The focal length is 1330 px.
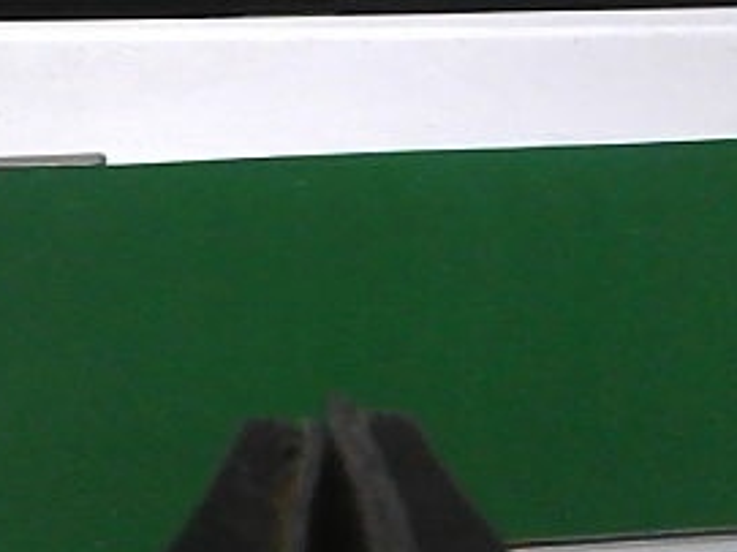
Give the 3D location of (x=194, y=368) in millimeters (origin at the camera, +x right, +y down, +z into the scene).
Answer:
(-48, 26, 370)

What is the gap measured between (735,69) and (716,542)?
308 mm

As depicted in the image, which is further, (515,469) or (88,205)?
(88,205)

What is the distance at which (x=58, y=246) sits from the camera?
15.71 inches

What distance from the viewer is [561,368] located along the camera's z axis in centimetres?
37.8

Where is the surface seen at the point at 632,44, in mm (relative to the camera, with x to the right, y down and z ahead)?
(120, -105, 606)

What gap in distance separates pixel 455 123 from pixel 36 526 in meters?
0.29

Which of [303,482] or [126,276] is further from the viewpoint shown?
[126,276]

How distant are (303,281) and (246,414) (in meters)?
0.05

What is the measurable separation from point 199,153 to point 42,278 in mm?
159

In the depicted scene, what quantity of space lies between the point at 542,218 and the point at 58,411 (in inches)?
6.36

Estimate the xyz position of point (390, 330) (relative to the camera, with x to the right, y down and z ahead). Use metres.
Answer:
(0.006, 0.016, 0.385)

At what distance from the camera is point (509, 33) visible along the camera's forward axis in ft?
2.00

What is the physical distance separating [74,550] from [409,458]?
235 millimetres

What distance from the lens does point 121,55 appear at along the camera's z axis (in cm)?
58.1

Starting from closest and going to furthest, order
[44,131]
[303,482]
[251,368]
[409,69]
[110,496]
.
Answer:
[303,482] → [110,496] → [251,368] → [44,131] → [409,69]

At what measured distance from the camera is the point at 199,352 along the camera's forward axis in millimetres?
375

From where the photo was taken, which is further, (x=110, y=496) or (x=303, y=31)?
(x=303, y=31)

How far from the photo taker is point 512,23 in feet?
2.01

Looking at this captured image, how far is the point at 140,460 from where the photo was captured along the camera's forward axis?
0.35m

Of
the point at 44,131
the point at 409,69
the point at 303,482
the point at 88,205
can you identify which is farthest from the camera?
the point at 409,69

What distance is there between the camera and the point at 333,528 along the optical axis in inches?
4.45

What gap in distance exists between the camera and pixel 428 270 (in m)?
0.40
